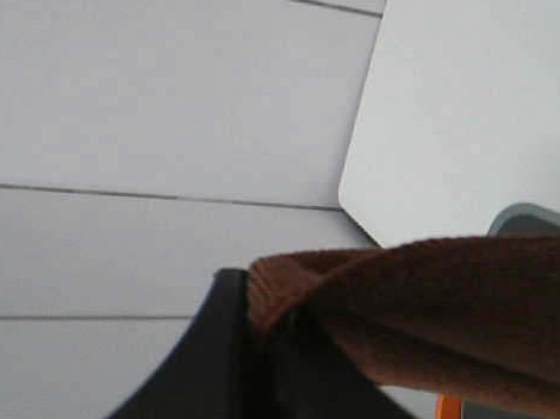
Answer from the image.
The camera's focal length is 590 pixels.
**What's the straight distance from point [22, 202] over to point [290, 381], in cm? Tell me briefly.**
The estimated distance from point [290, 381] to point [22, 202] is 102.0 centimetres.

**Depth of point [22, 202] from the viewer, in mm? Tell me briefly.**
The distance between the lens and point [22, 202] is 997 millimetres.

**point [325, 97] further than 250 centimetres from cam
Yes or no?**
no

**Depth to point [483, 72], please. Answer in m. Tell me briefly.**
The estimated depth of point [483, 72] from the camera is 0.839 metres.

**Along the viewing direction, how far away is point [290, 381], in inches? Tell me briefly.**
The distance between the lens and point [290, 381] is 3.1 inches.

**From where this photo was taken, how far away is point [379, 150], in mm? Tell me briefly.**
Looking through the camera, point [379, 150] is about 1084 millimetres away.

